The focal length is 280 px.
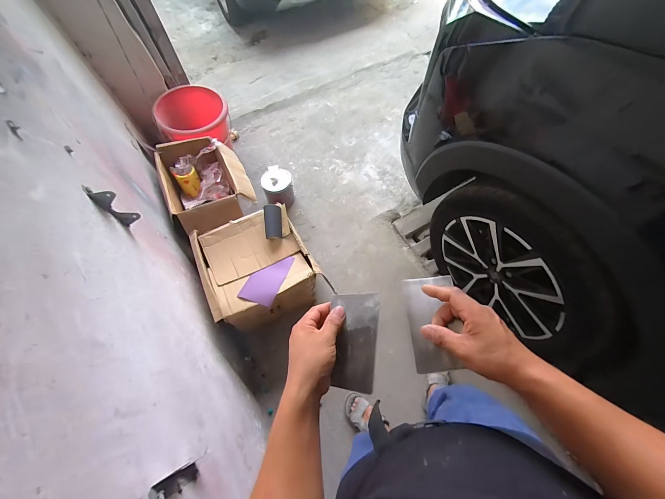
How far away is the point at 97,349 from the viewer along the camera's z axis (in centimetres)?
47.5

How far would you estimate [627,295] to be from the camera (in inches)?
26.19

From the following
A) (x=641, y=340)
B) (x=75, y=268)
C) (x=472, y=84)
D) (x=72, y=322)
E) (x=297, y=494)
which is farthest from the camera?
(x=472, y=84)

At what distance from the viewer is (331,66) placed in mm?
2258

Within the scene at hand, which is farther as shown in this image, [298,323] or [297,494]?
[298,323]

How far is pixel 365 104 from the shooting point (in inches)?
81.05

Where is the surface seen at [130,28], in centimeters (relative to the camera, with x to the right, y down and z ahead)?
(-93.3, -102.3, 131.2)

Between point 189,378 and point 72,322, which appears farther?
point 189,378

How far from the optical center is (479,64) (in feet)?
3.30

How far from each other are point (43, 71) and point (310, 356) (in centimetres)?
110.8

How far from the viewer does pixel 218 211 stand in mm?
1247

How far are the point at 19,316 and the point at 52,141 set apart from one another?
52.1 cm

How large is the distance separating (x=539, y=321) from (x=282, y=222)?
40.19 inches

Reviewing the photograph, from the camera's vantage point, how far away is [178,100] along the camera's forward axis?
1.55 meters

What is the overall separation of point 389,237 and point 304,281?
658 mm

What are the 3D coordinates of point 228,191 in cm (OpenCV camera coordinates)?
(-52.0, -29.4, 142.6)

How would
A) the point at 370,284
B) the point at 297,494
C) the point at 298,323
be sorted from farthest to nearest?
the point at 370,284
the point at 298,323
the point at 297,494

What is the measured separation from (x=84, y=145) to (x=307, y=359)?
953 mm

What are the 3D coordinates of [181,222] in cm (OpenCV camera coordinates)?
(-62.6, -11.3, 117.7)

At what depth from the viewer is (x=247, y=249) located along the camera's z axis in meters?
1.19

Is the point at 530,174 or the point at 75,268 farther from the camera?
the point at 530,174

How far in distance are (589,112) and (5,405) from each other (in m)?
1.12

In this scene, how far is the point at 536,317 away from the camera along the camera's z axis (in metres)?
0.99
